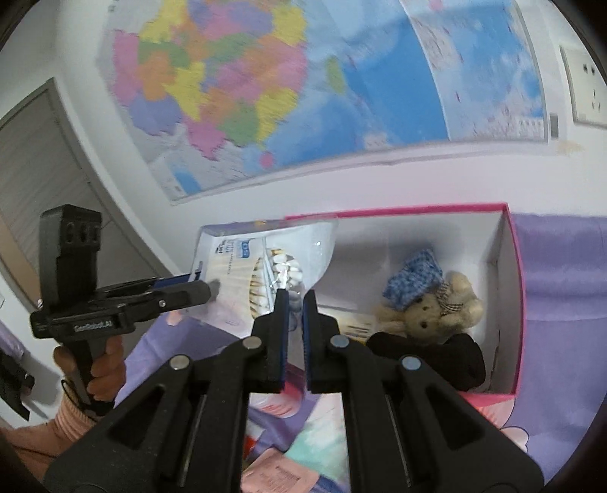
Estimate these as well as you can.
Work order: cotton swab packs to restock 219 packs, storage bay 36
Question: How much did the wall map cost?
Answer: The photo doesn't show what the map cost, so I can't tell.

Question: Give me the depth of the teddy bear seen at (x=429, y=315).
Answer: 191 millimetres

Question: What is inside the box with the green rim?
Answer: The box's rim is actually pink, and it holds a plush toy along with a dark, soft-looking item.

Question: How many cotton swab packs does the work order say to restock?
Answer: 219 packs

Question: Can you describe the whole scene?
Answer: Black gripper jaws hold a clear plastic bag of cotton swabs in front of an open white box with a pink edge, which has a plush toy inside. A colorful map hangs on the white wall above, and purple fabric lies around the box. On the left, a hand grips another black handheld device, with a door behind it.

